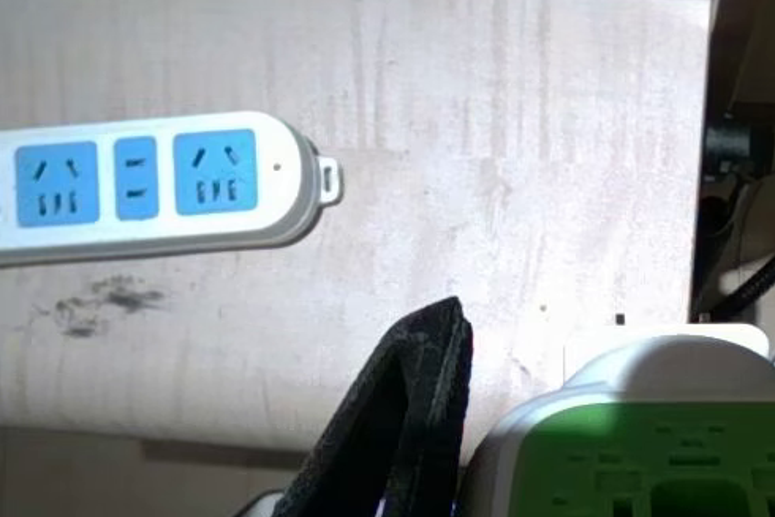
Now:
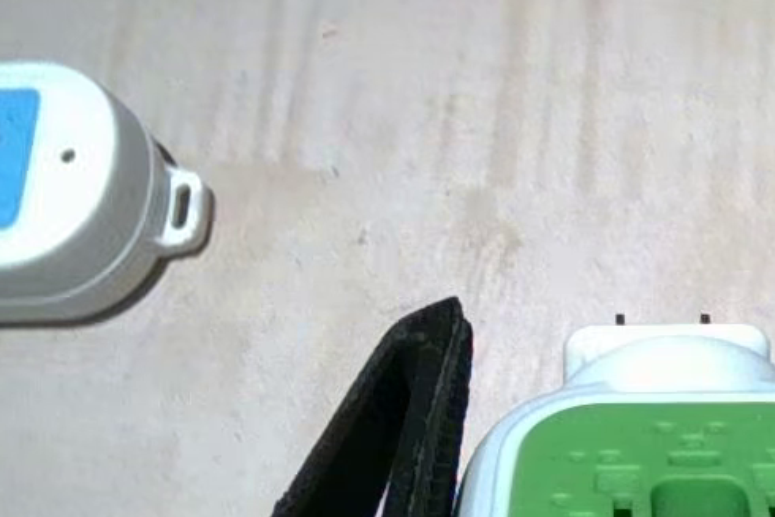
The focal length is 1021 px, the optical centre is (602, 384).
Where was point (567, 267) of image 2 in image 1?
[537, 205]
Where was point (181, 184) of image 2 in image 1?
[325, 166]
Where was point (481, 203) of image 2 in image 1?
[488, 167]
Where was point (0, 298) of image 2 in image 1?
[246, 240]
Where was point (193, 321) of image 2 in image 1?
[342, 242]
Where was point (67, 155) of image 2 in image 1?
[276, 167]
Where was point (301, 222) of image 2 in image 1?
[390, 181]
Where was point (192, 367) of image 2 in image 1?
[345, 267]
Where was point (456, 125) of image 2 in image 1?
[470, 119]
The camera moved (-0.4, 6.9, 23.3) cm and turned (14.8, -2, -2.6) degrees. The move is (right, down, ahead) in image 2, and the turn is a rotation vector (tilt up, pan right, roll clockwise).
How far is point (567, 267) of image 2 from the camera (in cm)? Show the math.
Same point in image 1: (537, 205)
Lens distortion: small
Corrected for the turn = (537, 205) rotated by (-14.8, 2, 2.6) degrees = (576, 469)
Disparity in y = 469 - 267 = 202 px
Pixels from centre = 469 - 384 = 85 px
Depth = (focal length * move down - pixels from centre * move ahead) / disparity = (1021 * 6.9 - 85 * 23.3) / 202 = (7044.9 - 1980.5) / 202 = 5064.4 / 202 = 25.1 cm
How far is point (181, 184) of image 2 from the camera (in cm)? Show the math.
Same point in image 1: (325, 166)
Lens distortion: small
Corrected for the turn = (325, 166) rotated by (-14.8, 2, 2.6) degrees = (373, 423)
Disparity in y = 423 - 184 = 239 px
Pixels from centre = 423 - 384 = 39 px
Depth = (focal length * move down - pixels from centre * move ahead) / disparity = (1021 * 6.9 - 39 * 23.3) / 239 = (7044.9 - 908.7) / 239 = 6136.2 / 239 = 25.7 cm
